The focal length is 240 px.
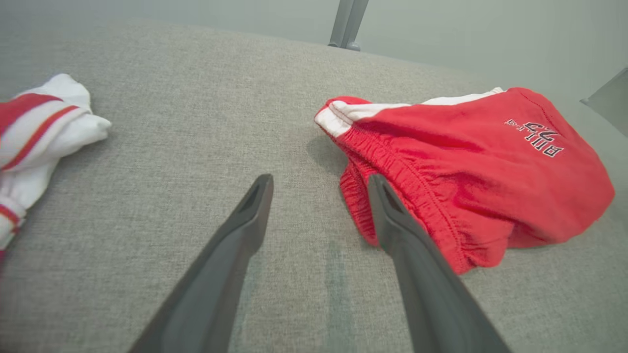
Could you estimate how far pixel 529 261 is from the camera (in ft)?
0.559

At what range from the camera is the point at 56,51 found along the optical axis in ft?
0.637

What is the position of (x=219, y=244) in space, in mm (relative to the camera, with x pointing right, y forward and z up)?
(-29, 74, -23)

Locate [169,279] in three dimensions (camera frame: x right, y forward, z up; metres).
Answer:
(-0.072, 0.118, -0.056)

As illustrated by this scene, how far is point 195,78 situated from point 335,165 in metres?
0.143

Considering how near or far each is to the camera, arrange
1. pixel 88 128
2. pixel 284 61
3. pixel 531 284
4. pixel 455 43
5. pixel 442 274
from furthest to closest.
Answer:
pixel 455 43 → pixel 284 61 → pixel 531 284 → pixel 88 128 → pixel 442 274

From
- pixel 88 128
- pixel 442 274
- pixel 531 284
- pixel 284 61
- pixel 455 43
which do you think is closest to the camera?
pixel 442 274

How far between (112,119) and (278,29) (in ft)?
1.535

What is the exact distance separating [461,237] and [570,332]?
4.08 inches

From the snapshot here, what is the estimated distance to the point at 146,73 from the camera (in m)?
0.198

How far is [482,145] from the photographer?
17.4cm

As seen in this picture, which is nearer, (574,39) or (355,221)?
(355,221)

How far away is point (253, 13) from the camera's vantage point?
50.2 centimetres

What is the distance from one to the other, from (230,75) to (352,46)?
45.1 centimetres

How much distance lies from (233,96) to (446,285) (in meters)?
0.197

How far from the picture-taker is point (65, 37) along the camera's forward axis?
20.7 cm

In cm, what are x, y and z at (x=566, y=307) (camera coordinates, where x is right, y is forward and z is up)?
(17.8, 15.7, -9.7)

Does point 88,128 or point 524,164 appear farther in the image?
point 524,164

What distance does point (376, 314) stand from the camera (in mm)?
131

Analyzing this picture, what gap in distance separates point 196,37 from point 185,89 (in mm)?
90

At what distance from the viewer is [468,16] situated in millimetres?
552

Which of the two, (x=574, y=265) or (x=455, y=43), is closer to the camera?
(x=574, y=265)

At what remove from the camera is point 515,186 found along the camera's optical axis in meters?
0.154
